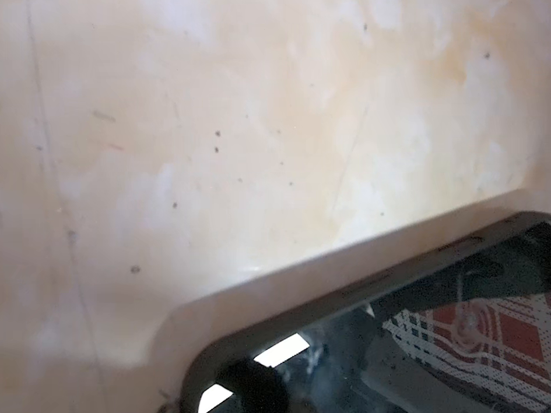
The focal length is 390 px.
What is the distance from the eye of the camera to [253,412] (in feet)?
0.327

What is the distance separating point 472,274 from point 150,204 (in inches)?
4.24

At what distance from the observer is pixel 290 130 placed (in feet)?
0.350

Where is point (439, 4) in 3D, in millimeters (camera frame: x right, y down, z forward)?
(51, -61, 131)

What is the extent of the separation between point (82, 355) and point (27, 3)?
2.81 inches

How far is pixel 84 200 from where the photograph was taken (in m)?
0.083

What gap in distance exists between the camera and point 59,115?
7.9 centimetres

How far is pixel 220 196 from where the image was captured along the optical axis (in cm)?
9.8

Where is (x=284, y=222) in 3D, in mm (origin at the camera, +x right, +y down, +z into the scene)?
(2, 4, 108)

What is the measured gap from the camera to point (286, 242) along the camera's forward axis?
0.357 ft

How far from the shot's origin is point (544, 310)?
15.9 centimetres

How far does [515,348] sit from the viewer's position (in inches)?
6.01

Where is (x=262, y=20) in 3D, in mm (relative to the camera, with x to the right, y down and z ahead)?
(-4, -45, 100)

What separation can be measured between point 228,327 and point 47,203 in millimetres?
53

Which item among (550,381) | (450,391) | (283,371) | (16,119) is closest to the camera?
(16,119)

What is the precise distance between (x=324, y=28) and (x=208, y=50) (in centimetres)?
3.5

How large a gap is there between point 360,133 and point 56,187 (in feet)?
0.272

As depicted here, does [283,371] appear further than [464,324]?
No

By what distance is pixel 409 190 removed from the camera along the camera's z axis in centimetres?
13.0

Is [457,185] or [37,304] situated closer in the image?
[37,304]

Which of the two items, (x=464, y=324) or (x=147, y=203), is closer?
(x=147, y=203)

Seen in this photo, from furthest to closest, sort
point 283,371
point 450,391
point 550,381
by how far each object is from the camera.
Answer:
point 550,381 → point 450,391 → point 283,371
